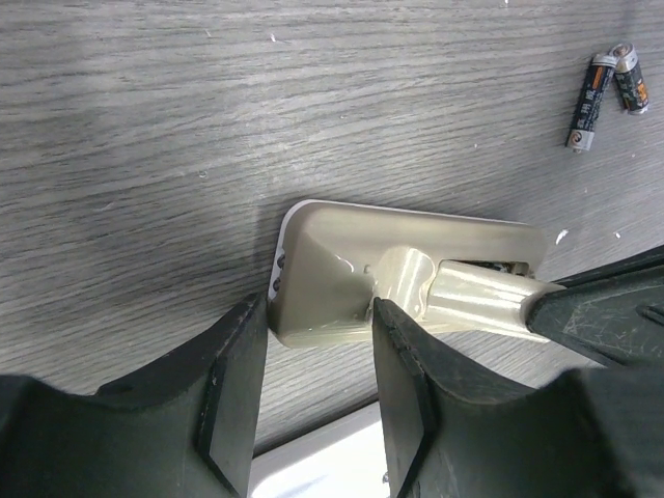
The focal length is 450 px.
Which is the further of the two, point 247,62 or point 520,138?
point 520,138

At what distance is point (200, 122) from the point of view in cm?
12.1

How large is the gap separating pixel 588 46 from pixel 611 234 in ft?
0.415

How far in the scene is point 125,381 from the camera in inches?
3.06

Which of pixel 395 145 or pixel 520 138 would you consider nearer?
pixel 395 145

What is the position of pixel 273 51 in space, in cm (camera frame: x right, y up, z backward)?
(-1.6, 5.5, -12.5)

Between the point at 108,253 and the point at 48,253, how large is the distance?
0.014 meters

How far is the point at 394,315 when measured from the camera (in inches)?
4.74

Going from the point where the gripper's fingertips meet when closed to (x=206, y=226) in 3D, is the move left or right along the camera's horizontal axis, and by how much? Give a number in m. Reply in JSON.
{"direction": "left", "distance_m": 0.032}

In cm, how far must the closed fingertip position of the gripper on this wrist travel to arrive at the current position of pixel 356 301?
1.3

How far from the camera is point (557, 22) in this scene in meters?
0.184

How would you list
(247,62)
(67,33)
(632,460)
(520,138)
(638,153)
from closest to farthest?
(632,460)
(67,33)
(247,62)
(520,138)
(638,153)

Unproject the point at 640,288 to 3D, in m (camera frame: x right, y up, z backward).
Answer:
(0.107, -0.014, -0.155)

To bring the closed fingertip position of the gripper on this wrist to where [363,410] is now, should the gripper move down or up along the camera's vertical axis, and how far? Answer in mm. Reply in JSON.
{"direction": "down", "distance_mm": 52}

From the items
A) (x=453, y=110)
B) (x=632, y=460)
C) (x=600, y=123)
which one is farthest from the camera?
(x=600, y=123)

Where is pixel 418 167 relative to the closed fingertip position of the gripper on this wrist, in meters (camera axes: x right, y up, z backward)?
(0.038, 0.049, -0.021)

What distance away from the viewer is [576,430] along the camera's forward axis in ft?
0.114

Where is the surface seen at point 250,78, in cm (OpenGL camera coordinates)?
(-2.3, 4.7, -12.4)

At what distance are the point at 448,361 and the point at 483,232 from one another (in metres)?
0.101

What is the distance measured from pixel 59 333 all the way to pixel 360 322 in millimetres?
90

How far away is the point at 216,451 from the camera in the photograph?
76mm

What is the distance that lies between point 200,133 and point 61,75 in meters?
0.034

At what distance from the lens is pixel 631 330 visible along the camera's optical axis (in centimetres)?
15.8

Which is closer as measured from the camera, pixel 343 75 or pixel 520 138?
pixel 343 75

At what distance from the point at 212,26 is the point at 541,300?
0.473 feet

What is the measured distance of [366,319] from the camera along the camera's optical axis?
0.152 m

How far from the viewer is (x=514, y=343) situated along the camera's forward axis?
0.846 feet
